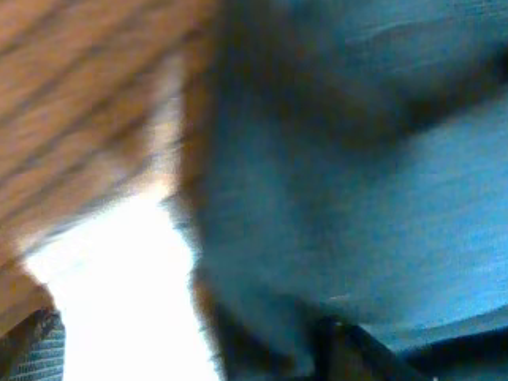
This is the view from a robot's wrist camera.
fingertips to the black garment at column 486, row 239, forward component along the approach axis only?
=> 0.6 centimeters.
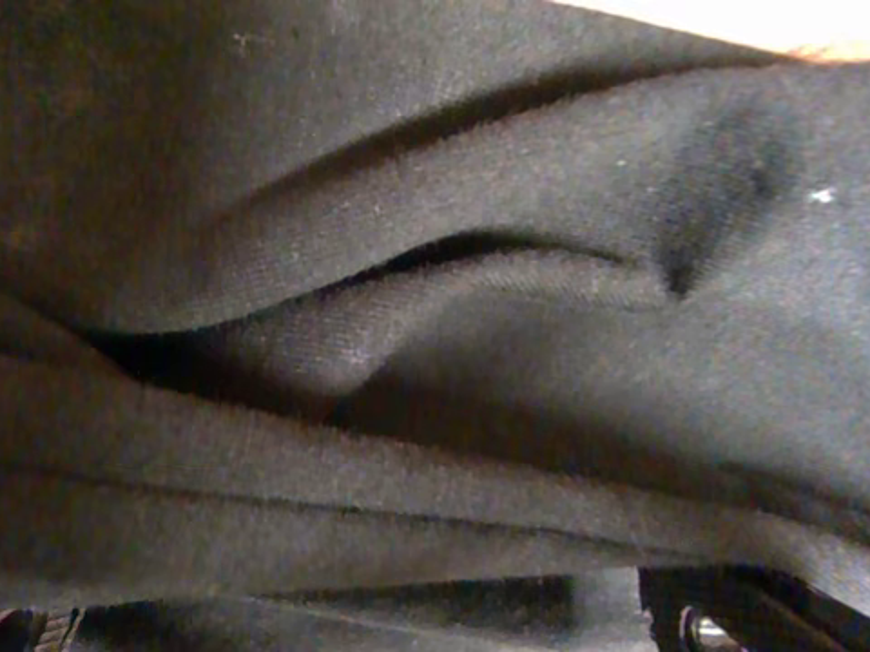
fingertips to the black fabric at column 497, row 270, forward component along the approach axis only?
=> 1.5 centimeters.
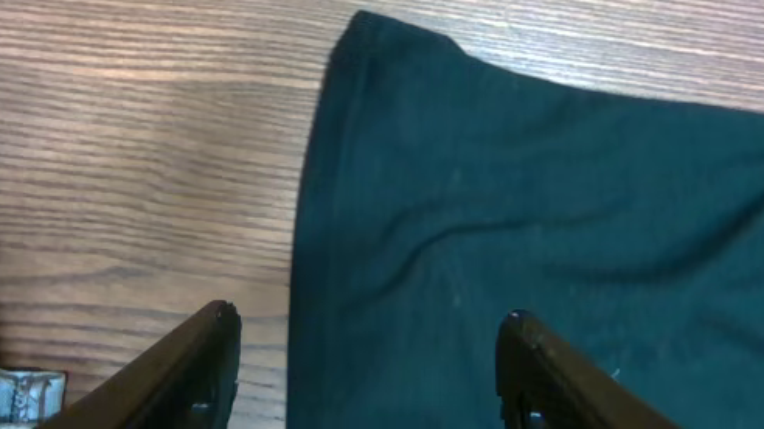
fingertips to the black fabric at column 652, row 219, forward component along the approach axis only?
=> 12.5 centimeters.
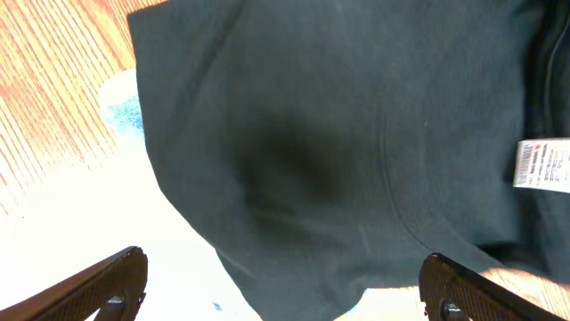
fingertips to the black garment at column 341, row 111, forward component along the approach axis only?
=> 9.0 centimeters.
